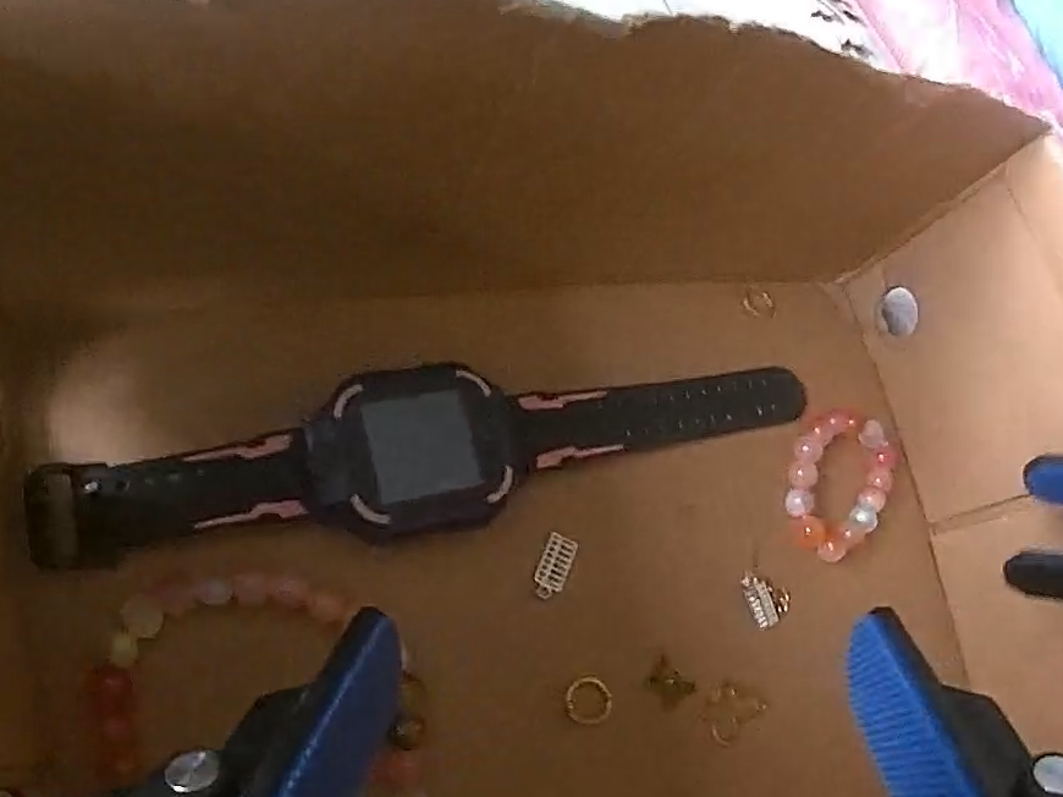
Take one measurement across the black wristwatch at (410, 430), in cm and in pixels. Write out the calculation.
Actual size: about 4.0 cm
Opposite edges: (401, 370), (426, 531)
Apparent size = sqrt((426 - 401)^2 + (531 - 370)^2) = 163 px
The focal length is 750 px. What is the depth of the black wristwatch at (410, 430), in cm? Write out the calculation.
Depth = focal length * actual size / apparent size = 750 * 4.0 / 163 = 18.4 cm
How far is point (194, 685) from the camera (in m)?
0.145
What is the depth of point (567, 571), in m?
0.198
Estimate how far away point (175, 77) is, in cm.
9.7
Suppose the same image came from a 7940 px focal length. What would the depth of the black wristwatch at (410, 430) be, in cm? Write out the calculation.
Depth = focal length * actual size / apparent size = 7940 * 4.0 / 163 = 194.8 cm
